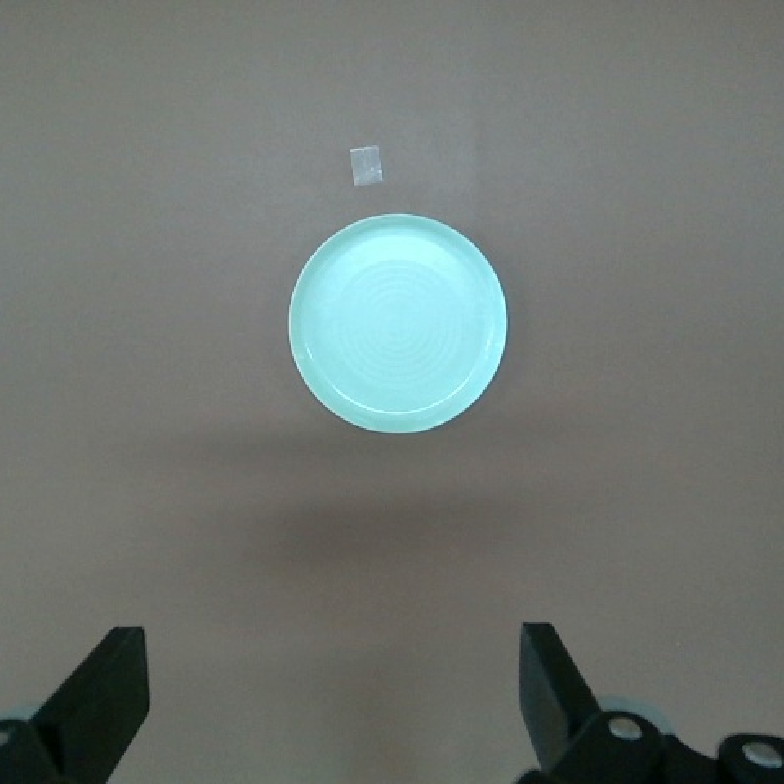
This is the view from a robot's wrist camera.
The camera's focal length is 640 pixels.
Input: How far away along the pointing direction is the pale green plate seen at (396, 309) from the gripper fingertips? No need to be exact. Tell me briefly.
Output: 39 centimeters more.
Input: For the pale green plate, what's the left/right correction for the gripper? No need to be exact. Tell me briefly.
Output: Something like 3 centimeters to the right.
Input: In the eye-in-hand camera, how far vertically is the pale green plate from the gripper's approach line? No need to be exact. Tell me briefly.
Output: Target offset 11 centimeters up.
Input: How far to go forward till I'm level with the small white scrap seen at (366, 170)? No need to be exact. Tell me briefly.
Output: About 38 centimeters.
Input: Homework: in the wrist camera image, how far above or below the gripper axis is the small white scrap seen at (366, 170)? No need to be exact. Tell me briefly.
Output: Go 22 centimeters up.
